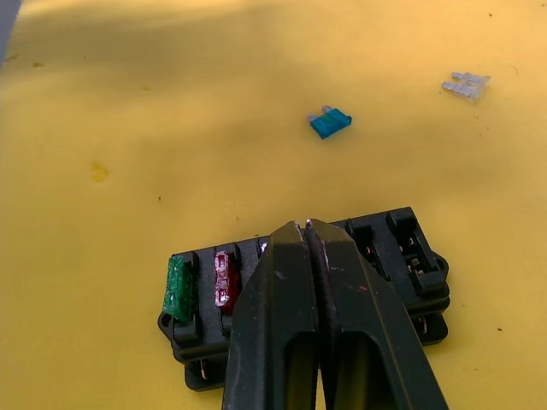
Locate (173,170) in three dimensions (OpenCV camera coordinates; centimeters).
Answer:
(-5.1, -1.6, 17.5)

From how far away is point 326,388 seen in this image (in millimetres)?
64

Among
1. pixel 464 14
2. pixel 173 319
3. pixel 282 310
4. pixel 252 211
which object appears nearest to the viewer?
pixel 282 310

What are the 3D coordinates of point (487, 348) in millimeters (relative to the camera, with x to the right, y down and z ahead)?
(78, 53, 121)

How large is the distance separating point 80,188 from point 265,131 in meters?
0.101

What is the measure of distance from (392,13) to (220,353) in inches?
9.15

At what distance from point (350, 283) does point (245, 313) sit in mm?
21

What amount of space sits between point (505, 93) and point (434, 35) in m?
0.060

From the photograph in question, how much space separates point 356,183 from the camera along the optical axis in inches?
6.37

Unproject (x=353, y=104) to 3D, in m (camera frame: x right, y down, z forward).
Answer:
(0.046, -0.055, 0.188)

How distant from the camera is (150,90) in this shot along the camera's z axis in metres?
0.208

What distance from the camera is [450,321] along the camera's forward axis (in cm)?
12.7

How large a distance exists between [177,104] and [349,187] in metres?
0.113

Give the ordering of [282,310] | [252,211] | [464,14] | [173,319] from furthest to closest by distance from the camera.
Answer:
[464,14]
[252,211]
[173,319]
[282,310]

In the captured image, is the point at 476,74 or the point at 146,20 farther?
the point at 146,20

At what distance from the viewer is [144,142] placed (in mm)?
187

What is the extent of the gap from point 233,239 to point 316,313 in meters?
0.095

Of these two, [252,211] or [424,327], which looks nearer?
[424,327]

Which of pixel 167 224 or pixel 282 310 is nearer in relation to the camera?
pixel 282 310

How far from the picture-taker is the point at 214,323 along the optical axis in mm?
109

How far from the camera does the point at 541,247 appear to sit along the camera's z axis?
13.7 centimetres

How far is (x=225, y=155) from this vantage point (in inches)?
6.97

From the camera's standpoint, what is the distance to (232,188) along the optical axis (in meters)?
0.166
